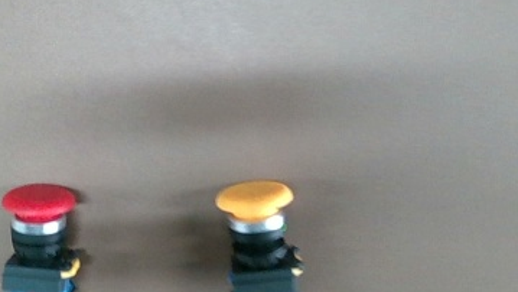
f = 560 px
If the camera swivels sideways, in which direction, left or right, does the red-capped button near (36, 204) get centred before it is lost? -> left
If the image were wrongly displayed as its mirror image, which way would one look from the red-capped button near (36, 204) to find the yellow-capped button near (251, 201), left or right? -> left
